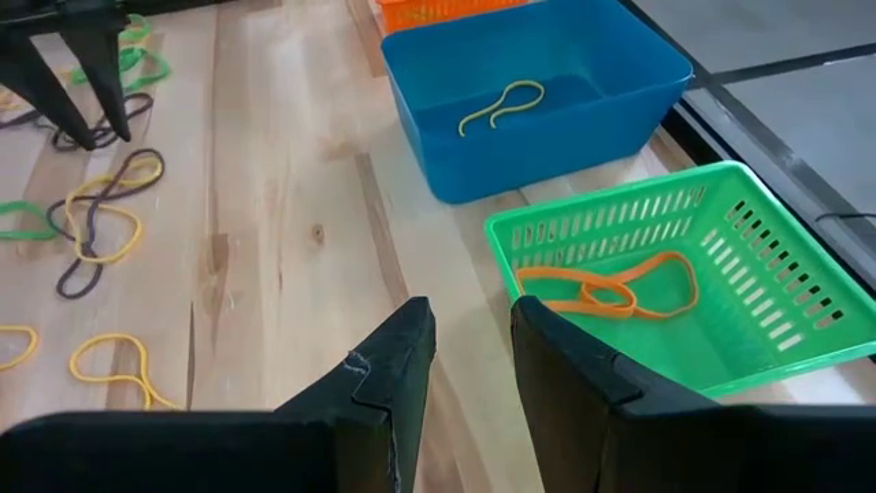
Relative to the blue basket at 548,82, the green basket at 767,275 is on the right in the image.
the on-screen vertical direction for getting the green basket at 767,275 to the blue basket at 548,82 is up
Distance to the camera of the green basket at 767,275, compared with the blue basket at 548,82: closer.
